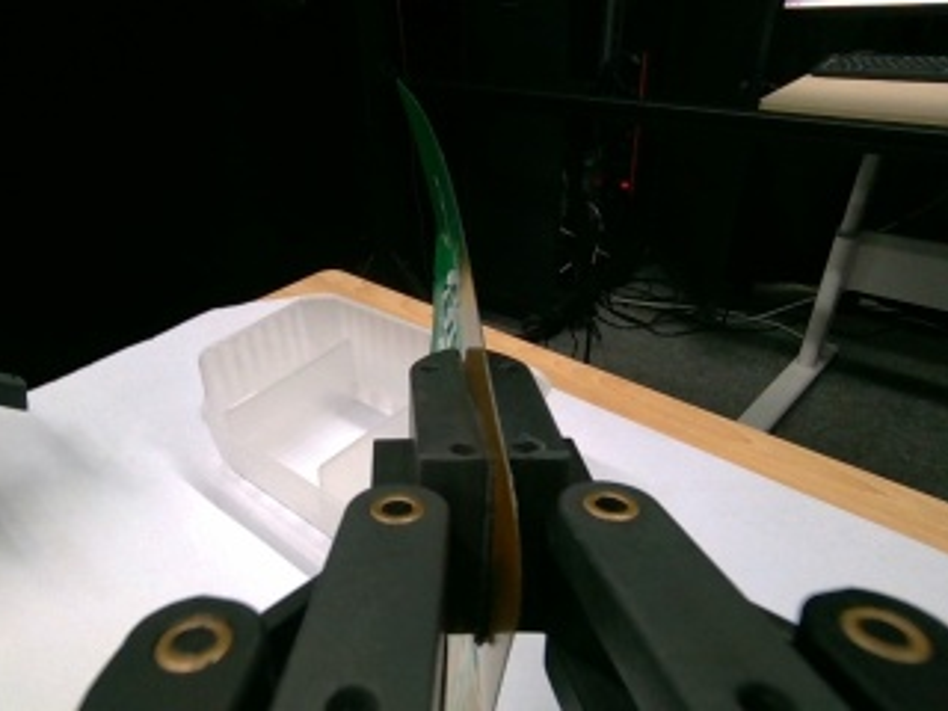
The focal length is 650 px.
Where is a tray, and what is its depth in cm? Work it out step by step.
Location: (294, 404)
Edges: (247, 477), (362, 305)
Size in pixels = √((362 - 247)² + (477 - 305)²) = 207 px
Real size ≈ 16.1 cm
Distance = focal length · real size / size in pixels = 650 · 16.1 / 207 = 50.6 cm
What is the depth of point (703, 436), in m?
0.523
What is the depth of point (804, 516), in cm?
42.4
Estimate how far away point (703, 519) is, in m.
0.427
